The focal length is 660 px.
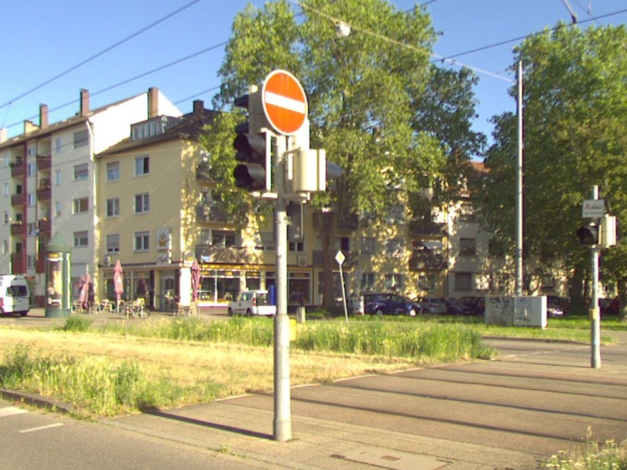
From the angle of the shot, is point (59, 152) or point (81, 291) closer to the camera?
point (81, 291)

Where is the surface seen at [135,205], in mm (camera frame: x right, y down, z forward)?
(-13828, -2207, 51338)

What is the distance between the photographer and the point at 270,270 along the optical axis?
5049 centimetres

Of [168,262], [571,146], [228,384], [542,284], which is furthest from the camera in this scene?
[542,284]

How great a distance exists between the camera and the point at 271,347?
1665 cm

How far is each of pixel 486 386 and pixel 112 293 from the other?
49.0 metres

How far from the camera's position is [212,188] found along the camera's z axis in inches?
1921

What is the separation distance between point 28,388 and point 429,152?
3338 cm

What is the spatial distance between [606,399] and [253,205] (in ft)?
141

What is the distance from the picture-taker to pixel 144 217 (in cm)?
5022

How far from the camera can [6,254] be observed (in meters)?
64.1

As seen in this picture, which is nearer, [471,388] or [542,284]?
[471,388]

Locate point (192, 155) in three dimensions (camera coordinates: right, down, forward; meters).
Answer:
(-8.82, -5.55, 48.17)

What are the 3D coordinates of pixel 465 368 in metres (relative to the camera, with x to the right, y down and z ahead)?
(2.88, 2.46, 12.38)

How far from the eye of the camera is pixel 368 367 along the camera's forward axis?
11.9 metres

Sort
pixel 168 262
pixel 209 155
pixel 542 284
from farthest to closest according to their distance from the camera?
pixel 542 284, pixel 168 262, pixel 209 155

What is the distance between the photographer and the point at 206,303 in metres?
50.5

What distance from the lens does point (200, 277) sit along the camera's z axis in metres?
47.8

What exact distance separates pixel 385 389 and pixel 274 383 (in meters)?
1.71

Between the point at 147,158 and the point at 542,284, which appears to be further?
the point at 542,284

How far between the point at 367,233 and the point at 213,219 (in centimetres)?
1419

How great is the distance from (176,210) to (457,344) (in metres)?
36.3

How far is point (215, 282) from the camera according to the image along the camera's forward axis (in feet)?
176
